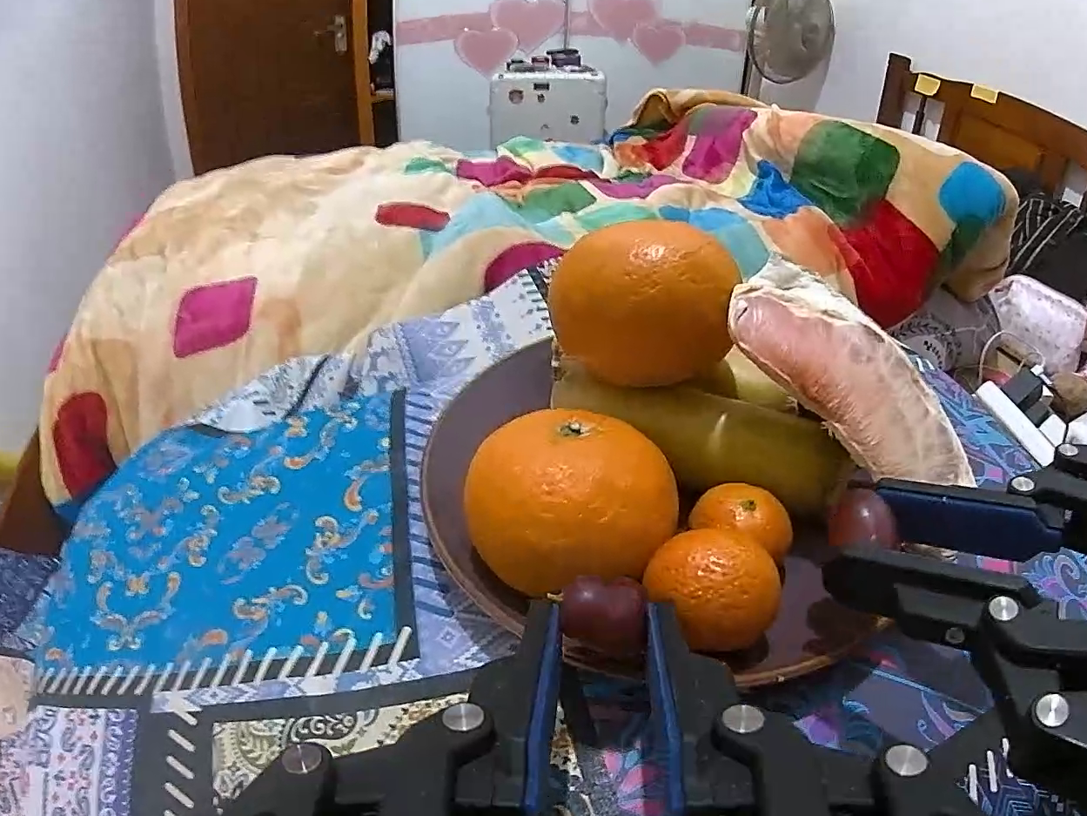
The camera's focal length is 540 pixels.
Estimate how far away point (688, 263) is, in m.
0.153
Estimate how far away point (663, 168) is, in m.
0.872
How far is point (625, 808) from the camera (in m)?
0.123
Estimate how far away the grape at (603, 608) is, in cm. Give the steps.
True size ~ 1.7 cm
Opposite edges: (602, 653), (605, 580)
Size in the image = sqrt((605 - 602)**2 + (653 - 580)**2) = 73 px
Depth = focal length * true size / size in the image = 540 * 1.7 / 73 = 12.6 cm
